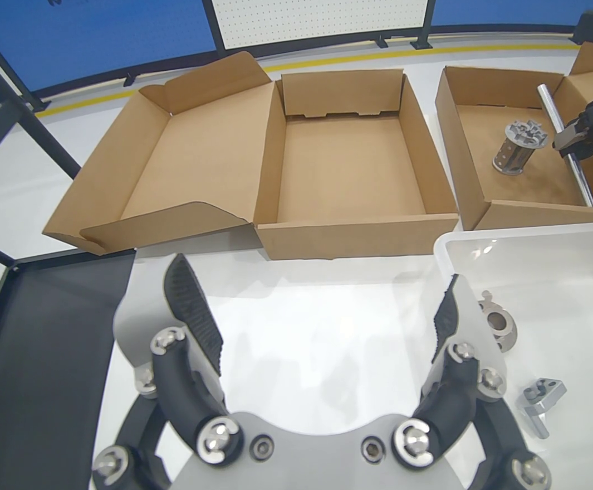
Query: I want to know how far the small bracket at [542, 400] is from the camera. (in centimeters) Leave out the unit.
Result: 20
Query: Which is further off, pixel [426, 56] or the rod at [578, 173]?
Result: pixel [426, 56]
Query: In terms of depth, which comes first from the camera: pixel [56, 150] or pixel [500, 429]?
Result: pixel [500, 429]
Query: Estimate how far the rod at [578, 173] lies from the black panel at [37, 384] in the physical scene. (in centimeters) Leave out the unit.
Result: 70
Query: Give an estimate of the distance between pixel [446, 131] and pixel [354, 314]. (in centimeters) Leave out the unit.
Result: 32
